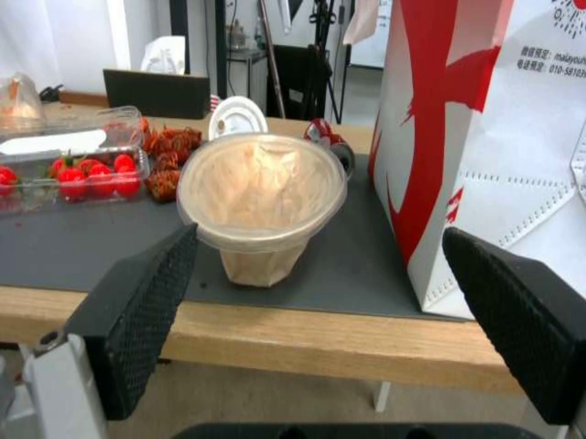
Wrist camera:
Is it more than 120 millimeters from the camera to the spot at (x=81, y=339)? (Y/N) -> N
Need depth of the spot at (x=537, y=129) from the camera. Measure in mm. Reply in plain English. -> The spot at (x=537, y=129) sits 190 millimeters from the camera.
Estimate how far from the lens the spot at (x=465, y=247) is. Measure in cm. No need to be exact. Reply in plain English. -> In this image, the depth of the spot at (x=465, y=247) is roughly 10 centimeters.
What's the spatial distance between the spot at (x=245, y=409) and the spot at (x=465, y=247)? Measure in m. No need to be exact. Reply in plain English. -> The 3D distance between the spot at (x=245, y=409) and the spot at (x=465, y=247) comes to 1.09 meters.
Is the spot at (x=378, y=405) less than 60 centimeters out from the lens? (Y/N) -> N
